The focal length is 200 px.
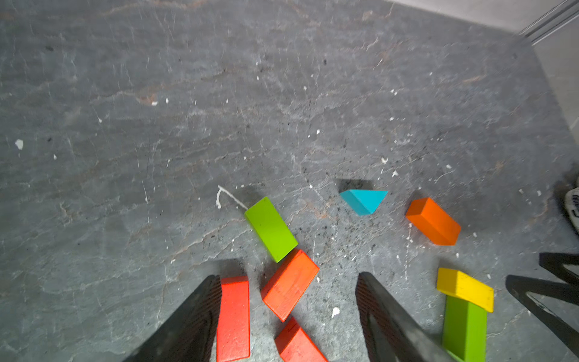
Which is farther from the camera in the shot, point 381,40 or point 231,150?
point 381,40

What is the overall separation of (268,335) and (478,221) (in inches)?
14.03

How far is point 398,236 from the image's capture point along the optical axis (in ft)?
0.93

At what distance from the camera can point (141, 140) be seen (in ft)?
0.77

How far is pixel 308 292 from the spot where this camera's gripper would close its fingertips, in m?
0.16

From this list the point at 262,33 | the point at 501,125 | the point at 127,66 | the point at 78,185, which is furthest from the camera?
the point at 501,125

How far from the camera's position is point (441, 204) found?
0.32 metres

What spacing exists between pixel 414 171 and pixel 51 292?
449 millimetres

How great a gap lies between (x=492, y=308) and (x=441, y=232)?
0.10 metres

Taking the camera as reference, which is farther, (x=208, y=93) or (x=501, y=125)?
(x=501, y=125)

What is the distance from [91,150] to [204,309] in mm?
241

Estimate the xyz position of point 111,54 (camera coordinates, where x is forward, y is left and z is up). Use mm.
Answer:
(254, 223, 141)

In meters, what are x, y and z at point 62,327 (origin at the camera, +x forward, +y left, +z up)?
(0.180, 0.201, -0.127)

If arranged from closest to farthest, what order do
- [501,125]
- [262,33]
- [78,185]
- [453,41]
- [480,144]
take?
1. [78,185]
2. [262,33]
3. [480,144]
4. [501,125]
5. [453,41]

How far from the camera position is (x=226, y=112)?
10.64 inches

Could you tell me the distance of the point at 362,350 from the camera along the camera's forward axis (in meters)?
0.23

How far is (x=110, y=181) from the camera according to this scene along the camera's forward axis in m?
0.22

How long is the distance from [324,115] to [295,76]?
0.07 meters

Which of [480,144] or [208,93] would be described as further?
[480,144]

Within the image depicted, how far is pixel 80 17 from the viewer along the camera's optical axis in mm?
256

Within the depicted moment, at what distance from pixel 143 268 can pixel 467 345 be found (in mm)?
370

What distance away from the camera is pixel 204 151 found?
25.0 cm

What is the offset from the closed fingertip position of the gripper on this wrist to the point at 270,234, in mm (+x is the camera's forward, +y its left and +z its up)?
(119, 20, -9)

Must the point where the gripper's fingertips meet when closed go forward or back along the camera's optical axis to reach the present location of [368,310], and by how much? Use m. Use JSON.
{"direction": "back", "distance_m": 0.019}

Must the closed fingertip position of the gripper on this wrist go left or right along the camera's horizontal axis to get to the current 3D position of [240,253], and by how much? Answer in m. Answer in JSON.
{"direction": "left", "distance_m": 0.055}

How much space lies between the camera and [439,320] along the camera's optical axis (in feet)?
0.87

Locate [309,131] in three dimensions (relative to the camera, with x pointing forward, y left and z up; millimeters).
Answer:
(293, -29, 58)
